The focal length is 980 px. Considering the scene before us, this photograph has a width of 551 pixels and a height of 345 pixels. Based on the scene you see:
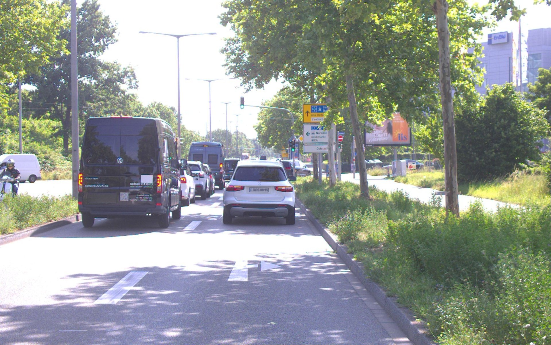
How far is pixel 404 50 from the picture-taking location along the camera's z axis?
96.4 ft

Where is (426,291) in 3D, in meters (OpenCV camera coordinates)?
(1.54, 1.22, 9.89)

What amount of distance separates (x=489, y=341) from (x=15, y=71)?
4946 cm

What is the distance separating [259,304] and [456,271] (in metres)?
2.19

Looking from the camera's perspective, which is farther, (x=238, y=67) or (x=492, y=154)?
(x=238, y=67)

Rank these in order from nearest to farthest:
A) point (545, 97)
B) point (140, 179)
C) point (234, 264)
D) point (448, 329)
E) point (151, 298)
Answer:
1. point (448, 329)
2. point (151, 298)
3. point (234, 264)
4. point (140, 179)
5. point (545, 97)

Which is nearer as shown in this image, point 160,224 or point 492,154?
point 160,224

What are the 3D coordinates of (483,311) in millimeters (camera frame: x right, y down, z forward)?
(1652, 1108, 7726)

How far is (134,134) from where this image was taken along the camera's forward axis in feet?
71.7

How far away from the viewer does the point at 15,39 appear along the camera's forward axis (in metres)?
47.4

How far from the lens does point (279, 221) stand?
85.4 feet

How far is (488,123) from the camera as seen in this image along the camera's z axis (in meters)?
48.5

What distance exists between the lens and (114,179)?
21.8 meters

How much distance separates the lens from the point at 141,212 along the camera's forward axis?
21.8m

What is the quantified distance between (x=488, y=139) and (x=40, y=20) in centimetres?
2291

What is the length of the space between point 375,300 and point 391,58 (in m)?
20.7

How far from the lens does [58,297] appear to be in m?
11.1

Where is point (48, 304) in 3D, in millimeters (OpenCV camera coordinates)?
(-2433, 1455, 10617)

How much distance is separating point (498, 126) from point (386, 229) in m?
31.4

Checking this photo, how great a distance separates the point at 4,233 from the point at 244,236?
16.6 feet

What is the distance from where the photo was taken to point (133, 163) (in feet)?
71.8

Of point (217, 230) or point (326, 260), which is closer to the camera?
point (326, 260)

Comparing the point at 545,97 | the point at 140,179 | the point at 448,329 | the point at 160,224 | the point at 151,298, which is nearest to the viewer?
the point at 448,329
